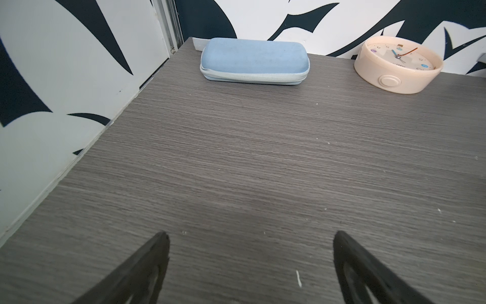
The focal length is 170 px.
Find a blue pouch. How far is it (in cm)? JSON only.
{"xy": [235, 60], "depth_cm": 27.6}
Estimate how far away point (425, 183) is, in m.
0.19
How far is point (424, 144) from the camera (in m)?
0.23
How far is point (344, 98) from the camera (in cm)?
28.7
